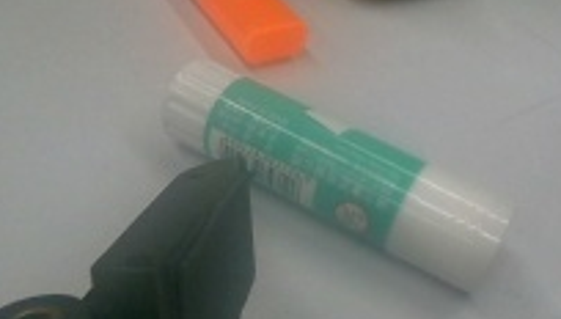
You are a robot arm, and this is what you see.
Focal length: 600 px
Question: Give me the range from the camera to the surface at 295,108. In inches, please.
Answer: The camera is 6.4 inches from the surface at 295,108.

Question: The surface at 127,306 from the surface at 295,108, distance in inches?
Answer: roughly 3.9 inches

Question: Need depth of the surface at 127,306 from the camera. In inches, please.
Answer: It's 2.8 inches away.

Question: For this image, determine the depth of the surface at 127,166. In inches, please.
Answer: It's roughly 7.0 inches from the lens.

